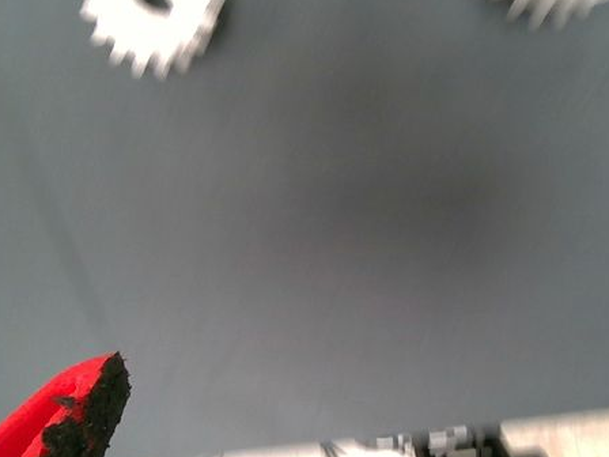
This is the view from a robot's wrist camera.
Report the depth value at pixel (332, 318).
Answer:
About 26.5 centimeters from the camera.
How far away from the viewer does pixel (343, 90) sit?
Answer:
It's roughly 21.3 centimeters from the lens.
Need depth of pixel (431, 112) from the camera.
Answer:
Close to 21.5 centimeters.
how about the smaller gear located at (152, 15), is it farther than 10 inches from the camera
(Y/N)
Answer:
N.
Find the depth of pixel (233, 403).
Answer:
The camera is 29.3 centimeters from pixel (233, 403).
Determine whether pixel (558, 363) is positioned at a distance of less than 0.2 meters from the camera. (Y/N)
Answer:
N.
